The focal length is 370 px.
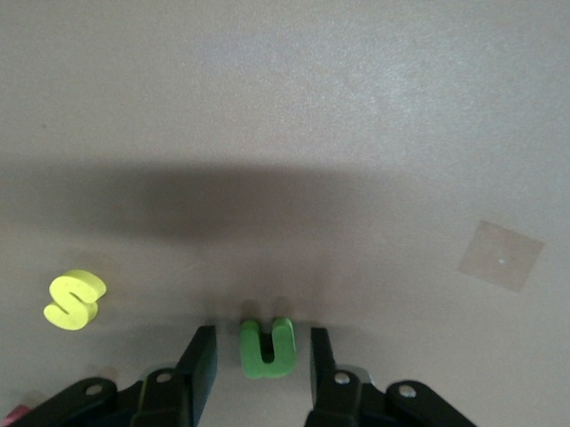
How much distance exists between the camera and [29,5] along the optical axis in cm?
14.3

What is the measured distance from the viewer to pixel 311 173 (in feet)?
0.493

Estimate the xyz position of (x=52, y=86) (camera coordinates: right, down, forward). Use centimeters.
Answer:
(-9.4, -5.1, 14.8)

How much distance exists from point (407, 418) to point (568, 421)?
0.126 m

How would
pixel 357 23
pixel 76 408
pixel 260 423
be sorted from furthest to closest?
pixel 260 423, pixel 357 23, pixel 76 408

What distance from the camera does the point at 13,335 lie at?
0.169m

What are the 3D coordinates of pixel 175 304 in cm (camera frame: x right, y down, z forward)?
(-4.8, 4.0, 16.3)

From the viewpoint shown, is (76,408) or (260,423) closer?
(76,408)

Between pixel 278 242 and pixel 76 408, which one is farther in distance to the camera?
pixel 278 242

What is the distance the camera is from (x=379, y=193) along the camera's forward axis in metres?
0.151

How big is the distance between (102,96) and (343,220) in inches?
4.33

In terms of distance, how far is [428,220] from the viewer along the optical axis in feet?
0.498

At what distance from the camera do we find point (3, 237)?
0.525ft

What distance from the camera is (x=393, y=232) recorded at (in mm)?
153

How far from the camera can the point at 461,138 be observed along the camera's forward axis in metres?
0.145

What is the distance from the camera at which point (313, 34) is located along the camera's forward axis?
140 millimetres

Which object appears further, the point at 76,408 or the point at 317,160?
the point at 317,160

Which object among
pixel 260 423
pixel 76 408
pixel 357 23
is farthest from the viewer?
pixel 260 423

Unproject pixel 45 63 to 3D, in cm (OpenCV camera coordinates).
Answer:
(-9.6, -6.0, 14.6)

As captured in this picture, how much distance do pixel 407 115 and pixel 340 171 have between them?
3.4 cm

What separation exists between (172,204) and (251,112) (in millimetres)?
51

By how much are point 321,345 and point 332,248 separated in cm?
4.0

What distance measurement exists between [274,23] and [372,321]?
0.426ft
